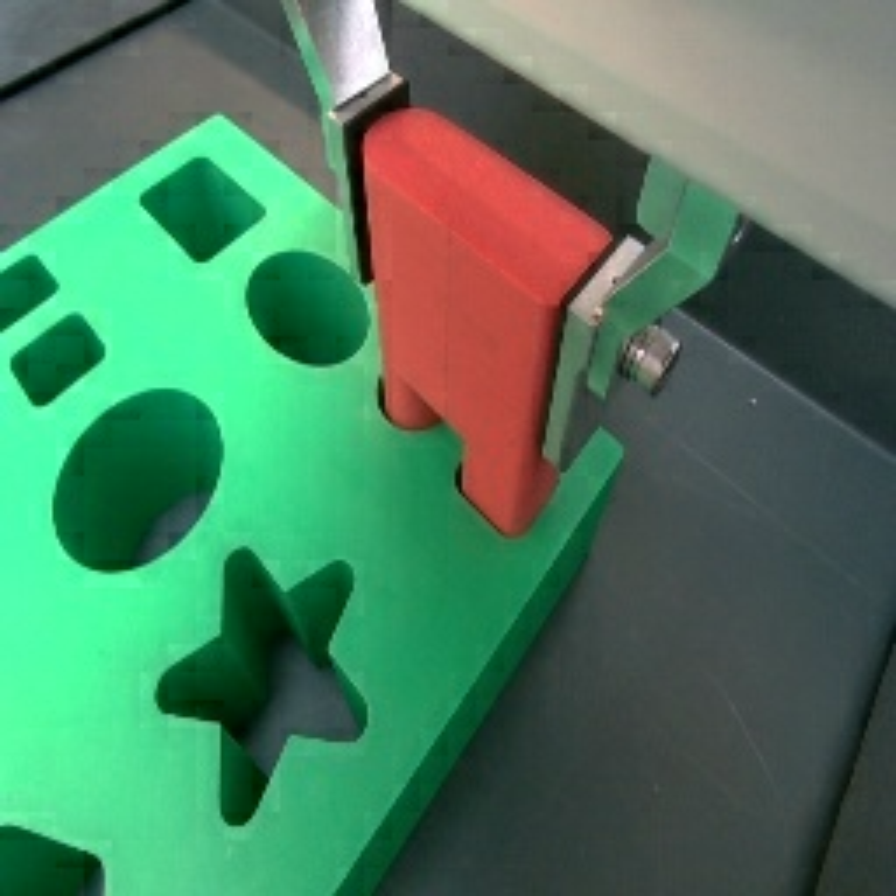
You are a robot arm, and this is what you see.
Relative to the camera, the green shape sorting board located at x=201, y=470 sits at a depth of 21 centimeters.
